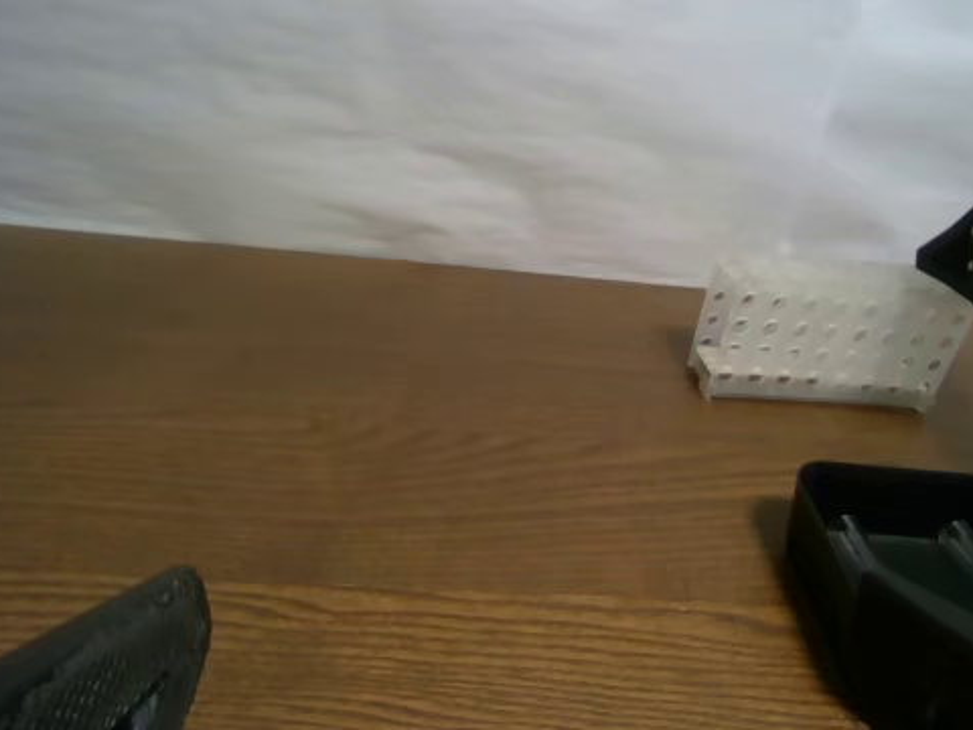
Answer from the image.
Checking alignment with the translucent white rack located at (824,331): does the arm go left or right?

right

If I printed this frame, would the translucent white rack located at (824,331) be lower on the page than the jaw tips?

no

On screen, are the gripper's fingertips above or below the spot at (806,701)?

above

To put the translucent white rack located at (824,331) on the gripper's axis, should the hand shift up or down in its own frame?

down

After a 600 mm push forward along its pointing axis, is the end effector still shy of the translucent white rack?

no

